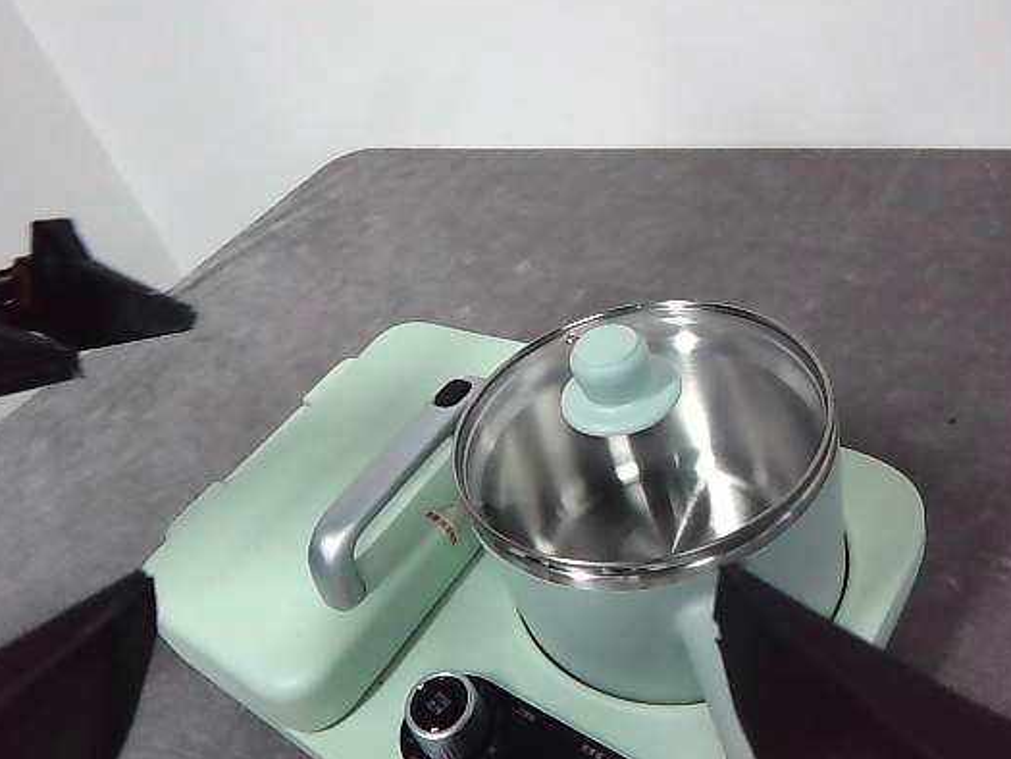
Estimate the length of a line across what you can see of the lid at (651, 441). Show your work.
Physical size ≈ 15.1 cm
Endpoints: (466, 503), (826, 383)
Apparent size = √((826 − 466)² + (503 − 383)²) = 379 px
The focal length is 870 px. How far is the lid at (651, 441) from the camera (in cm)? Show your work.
Distance = focal length × physical size / apparent size = 870 × 15.1 / 379 = 34.7 cm
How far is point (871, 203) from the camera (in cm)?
66.9
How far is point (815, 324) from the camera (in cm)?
59.1
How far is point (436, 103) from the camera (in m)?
1.014
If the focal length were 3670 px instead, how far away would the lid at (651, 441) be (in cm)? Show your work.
Distance = focal length × physical size / apparent size = 3670 × 15.1 / 379 = 146.2 cm
